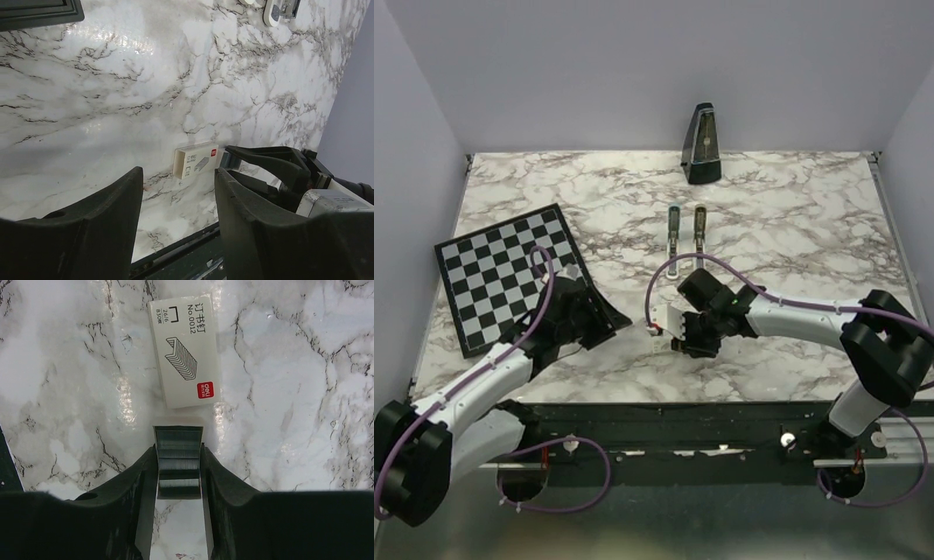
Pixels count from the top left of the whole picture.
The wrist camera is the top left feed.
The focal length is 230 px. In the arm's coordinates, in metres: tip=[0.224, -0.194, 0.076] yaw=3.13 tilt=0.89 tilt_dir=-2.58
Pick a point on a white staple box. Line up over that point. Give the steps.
White staple box: pixel (196, 160)
Going straight down, the gripper lands at: (125, 142)
Offset right in the picture ≈ 0.071 m
Offset up in the picture ≈ -0.040 m
Picture right, in the arm's axes = (cos(yaw), sin(yaw)) = (cos(3.13), sin(3.13)) = (-1.000, 0.012)
Picture up, in the arm's axes = (-sin(yaw), cos(yaw)) = (-0.012, -1.000)
Move = offset right * picture right + offset up * picture up = 0.071 * (-1.000, 0.012) + (-0.040) * (-0.012, -1.000) = (-0.071, 0.041) m
Target = tip + move = (0.224, -0.194) + (-0.071, 0.041) = (0.153, -0.153) m
Distance to move = sqrt((-0.071)^2 + 0.041^2) = 0.082 m
Already lined up (within 0.02 m)? 0.082 >= 0.02, so no
